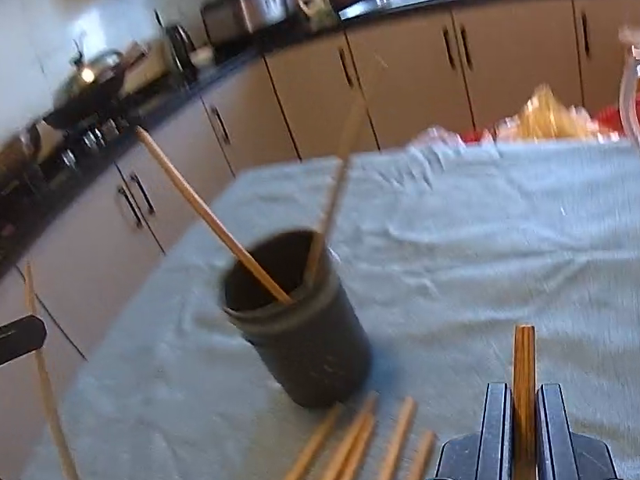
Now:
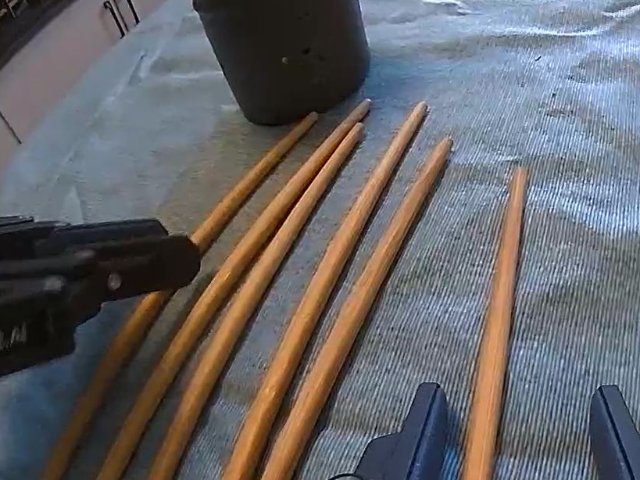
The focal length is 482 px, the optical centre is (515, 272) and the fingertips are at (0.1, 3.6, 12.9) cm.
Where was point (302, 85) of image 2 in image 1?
[327, 385]
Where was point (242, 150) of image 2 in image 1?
[293, 427]
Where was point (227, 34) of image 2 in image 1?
[273, 362]
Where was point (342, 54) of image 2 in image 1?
[351, 361]
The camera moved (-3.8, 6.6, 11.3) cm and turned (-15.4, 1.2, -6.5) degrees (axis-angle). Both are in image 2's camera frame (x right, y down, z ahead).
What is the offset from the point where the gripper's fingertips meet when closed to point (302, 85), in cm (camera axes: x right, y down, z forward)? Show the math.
Same point in image 1: (327, 385)
Lens distortion: too large to triangulate
Estimated depth ≈ 19.3 cm
Right of the camera ≈ -9.7 cm
Down from the camera ≈ -8.6 cm
From the fingertips = (right, down, depth) - fingertips = (-9.7, -8.6, 19.3) - (0.1, 3.6, 12.9) = (-9.8, -12.2, 6.4) cm
Would the fingertips close on that exact spot? no
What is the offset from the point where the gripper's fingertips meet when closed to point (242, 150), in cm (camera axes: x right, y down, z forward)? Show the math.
Same point in image 1: (293, 427)
Lens distortion: too large to triangulate
Estimated depth ≈ 19.9 cm
Right of the camera ≈ -13.1 cm
Down from the camera ≈ -5.9 cm
From the fingertips = (right, down, depth) - fingertips = (-13.1, -5.9, 19.9) - (0.1, 3.6, 12.9) = (-13.2, -9.5, 7.0) cm
Would the fingertips close on that exact spot? no
